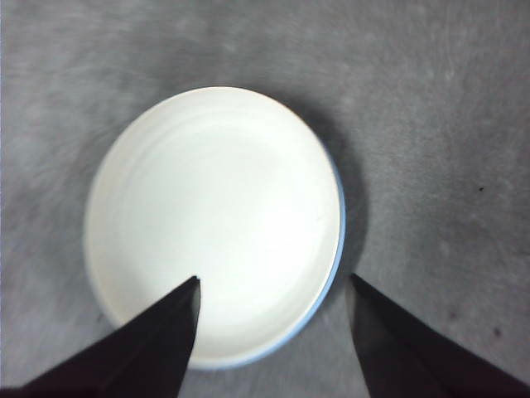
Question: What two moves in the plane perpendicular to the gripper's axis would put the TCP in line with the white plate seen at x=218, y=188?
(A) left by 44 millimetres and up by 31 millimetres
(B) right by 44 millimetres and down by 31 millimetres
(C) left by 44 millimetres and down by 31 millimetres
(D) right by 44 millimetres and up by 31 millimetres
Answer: (C)

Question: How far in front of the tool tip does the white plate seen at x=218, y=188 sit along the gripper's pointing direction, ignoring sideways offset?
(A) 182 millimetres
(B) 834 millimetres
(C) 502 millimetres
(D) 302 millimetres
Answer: (A)

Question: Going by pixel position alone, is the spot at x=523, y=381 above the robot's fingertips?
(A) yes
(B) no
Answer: (B)

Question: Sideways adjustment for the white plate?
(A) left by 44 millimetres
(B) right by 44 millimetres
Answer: (A)

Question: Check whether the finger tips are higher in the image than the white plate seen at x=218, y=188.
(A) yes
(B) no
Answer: (B)

